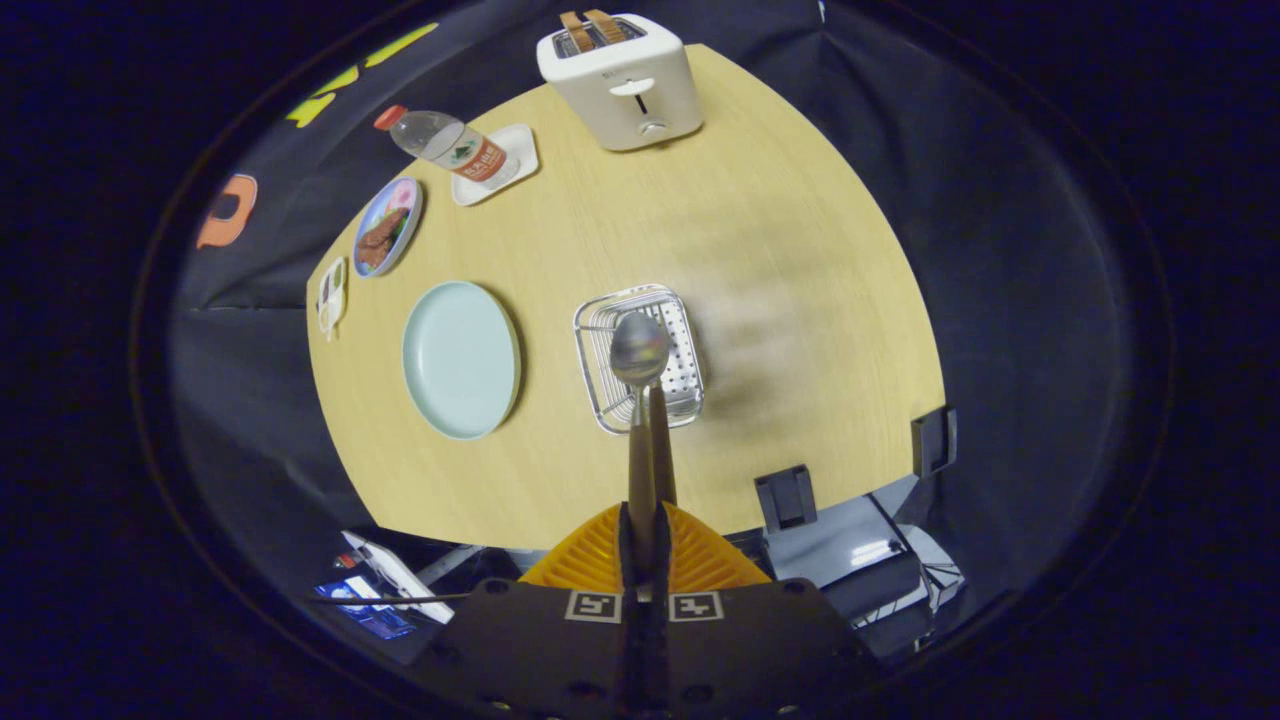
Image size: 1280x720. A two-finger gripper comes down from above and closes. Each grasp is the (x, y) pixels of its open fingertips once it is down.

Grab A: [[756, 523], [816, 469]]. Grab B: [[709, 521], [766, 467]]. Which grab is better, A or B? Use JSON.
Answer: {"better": "A", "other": "slips"}

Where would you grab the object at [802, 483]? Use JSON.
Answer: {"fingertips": [[751, 511], [821, 489]]}

